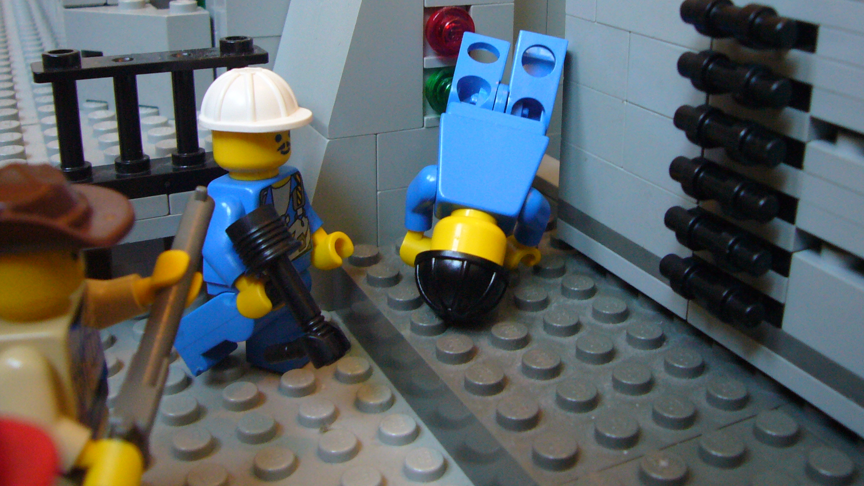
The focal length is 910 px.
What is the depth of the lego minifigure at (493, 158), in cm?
13.4
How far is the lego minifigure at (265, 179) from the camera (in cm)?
12.2
